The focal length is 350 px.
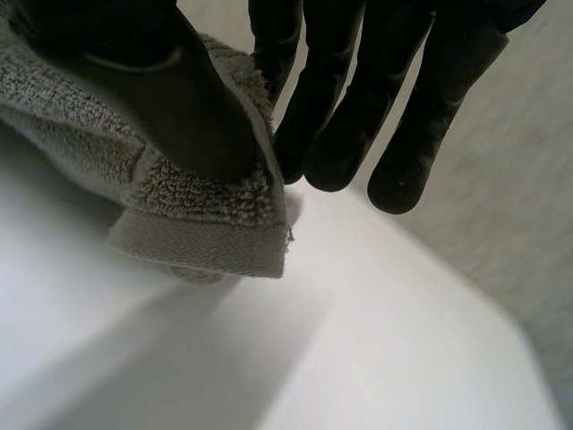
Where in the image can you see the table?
[358,340]

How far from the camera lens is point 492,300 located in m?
0.626

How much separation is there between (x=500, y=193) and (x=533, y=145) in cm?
8.8

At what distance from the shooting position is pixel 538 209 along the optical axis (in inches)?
22.42

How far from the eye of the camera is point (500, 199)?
58.9cm

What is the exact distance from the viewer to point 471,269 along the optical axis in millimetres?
629

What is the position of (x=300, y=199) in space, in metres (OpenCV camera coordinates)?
(0.026, -0.020, 0.543)

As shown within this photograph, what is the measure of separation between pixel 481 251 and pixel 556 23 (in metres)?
0.364

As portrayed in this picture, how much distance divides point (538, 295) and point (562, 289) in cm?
3.5

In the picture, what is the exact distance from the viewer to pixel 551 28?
0.517m

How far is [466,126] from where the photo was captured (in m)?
0.587

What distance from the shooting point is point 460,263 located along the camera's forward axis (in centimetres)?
63.4

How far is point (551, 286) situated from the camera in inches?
22.98

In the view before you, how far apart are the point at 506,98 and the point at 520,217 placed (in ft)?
0.643

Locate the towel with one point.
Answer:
[198,206]

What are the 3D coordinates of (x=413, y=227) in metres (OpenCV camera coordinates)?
(0.241, 0.028, 0.655)
